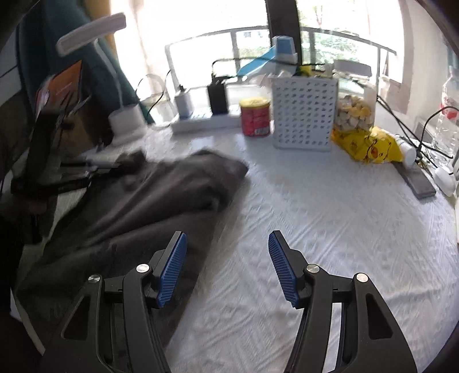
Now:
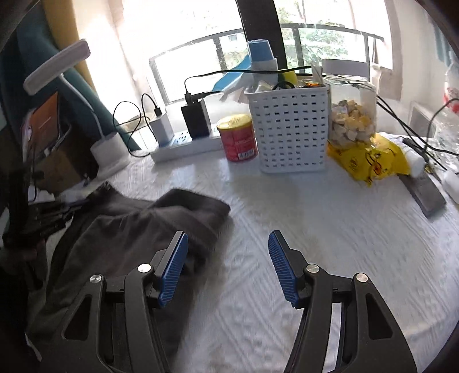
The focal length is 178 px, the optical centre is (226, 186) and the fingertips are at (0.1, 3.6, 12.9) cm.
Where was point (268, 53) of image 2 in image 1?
[291, 48]
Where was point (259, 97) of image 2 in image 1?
[281, 81]
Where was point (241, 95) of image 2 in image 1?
[264, 79]
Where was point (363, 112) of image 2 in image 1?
[365, 105]
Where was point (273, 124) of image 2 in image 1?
[289, 105]
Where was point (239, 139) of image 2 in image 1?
[258, 116]
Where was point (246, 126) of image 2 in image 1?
[265, 106]
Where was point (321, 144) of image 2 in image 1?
[327, 126]
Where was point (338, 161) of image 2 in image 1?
[340, 144]
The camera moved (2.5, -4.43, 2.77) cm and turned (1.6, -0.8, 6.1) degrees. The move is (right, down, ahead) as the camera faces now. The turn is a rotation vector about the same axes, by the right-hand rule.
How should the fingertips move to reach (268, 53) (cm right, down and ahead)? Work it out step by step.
Same point in image 1: (291, 48)
Lens distortion: too large to triangulate
Depth by eye ≈ 16.9 cm
Right of the camera ≈ 5.2 cm
Down from the camera ≈ -16.3 cm
From the fingertips = (right, down, depth) - fingertips = (5.2, -16.3, 16.9) - (0.1, 3.6, 12.9) = (5.1, -19.9, 4.0) cm
Would closing now pinch that exact spot? no
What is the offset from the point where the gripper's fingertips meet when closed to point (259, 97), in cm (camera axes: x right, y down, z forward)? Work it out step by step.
Same point in image 1: (281, 81)
Lens distortion: too large to triangulate
Depth by eye ≈ 16.9 cm
Right of the camera ≈ 3.5 cm
Down from the camera ≈ -9.4 cm
From the fingertips = (right, down, depth) - fingertips = (3.5, -9.4, 16.9) - (0.1, 3.6, 12.9) = (3.4, -13.0, 4.0) cm
Would closing now pinch that exact spot? no
